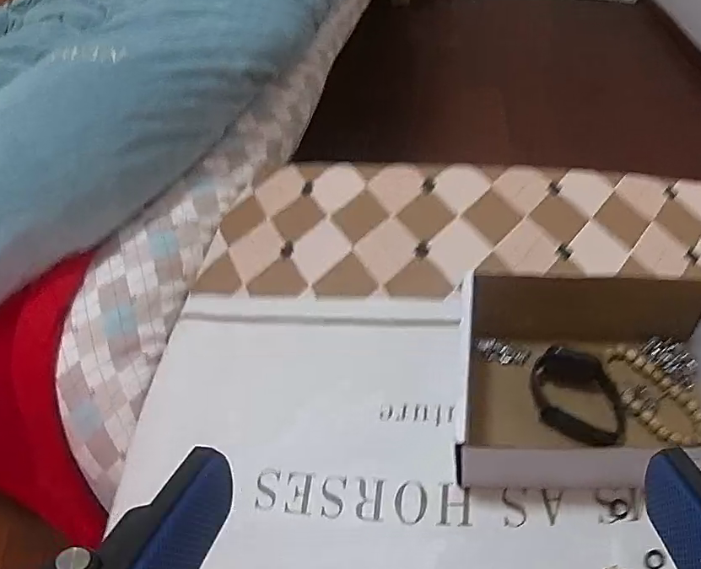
Checking: how far is the surface at (x=546, y=164) from my camera right now, in centimeters? Digits only.
=> 117.3
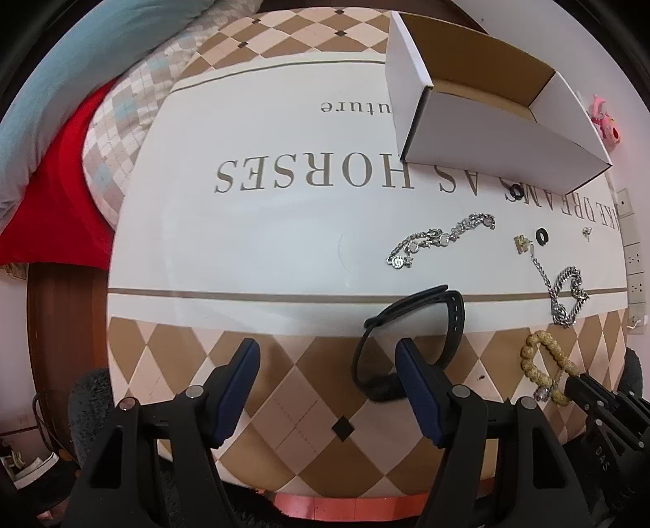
Checking: how far is the surface at (x=508, y=257) from my camera right now, in centimeters? Digits only.
=> 14.4
